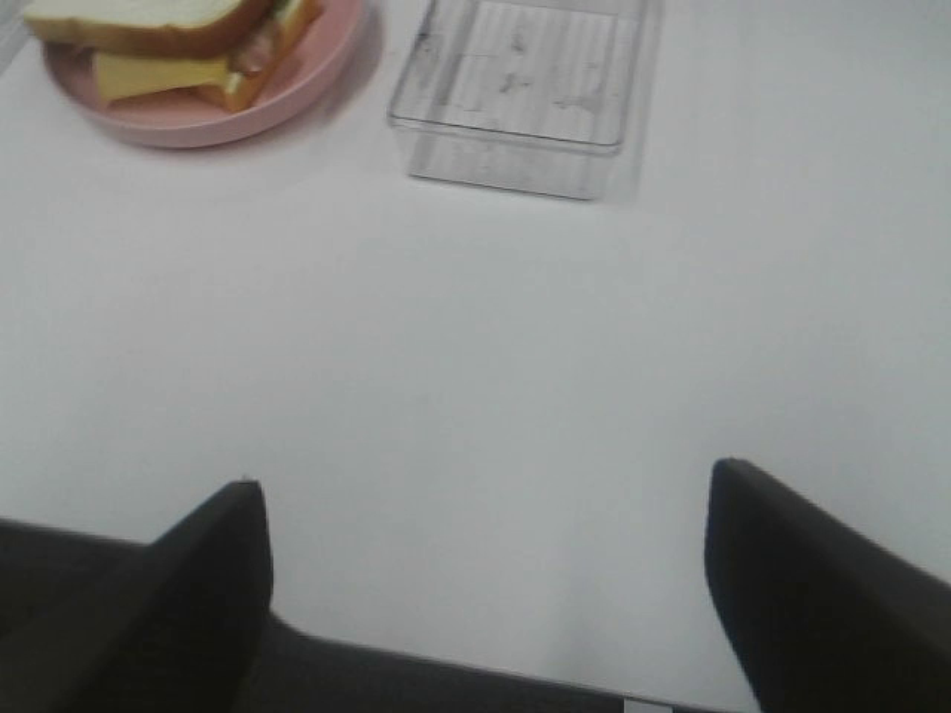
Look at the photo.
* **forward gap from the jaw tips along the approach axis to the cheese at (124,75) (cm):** 39.2
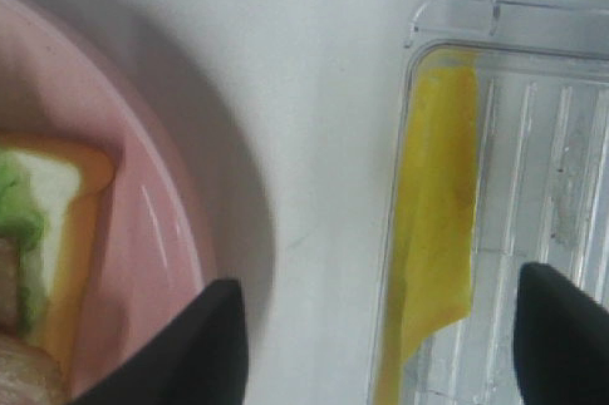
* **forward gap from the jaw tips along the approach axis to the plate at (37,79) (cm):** 9.6
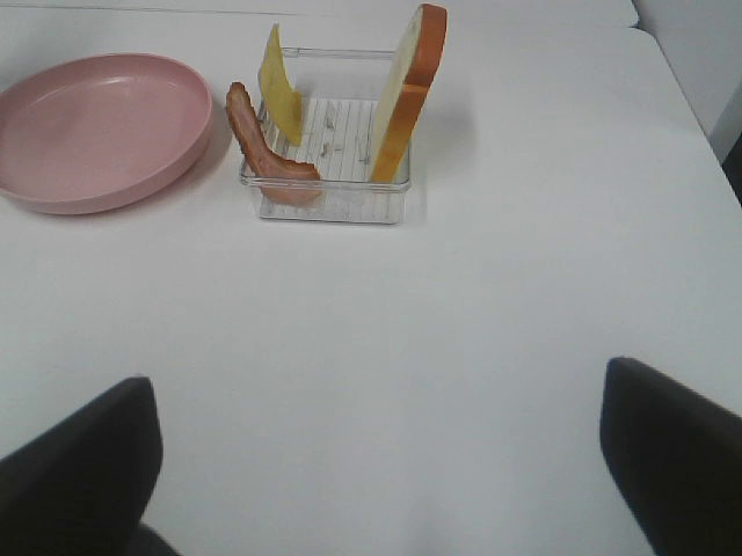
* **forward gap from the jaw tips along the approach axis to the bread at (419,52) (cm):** 33.9
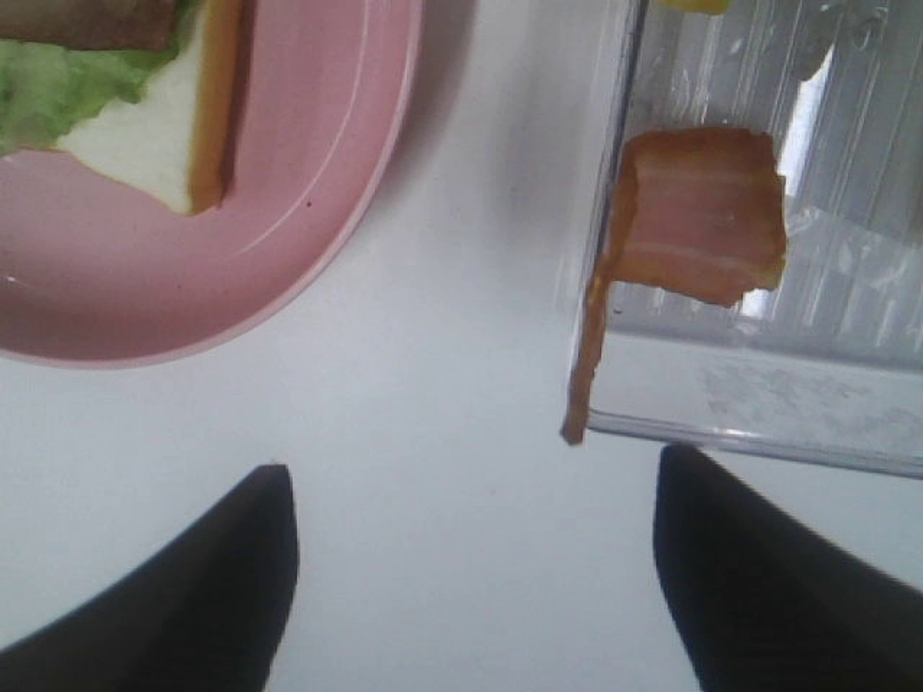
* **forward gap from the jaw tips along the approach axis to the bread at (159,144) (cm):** 9.8
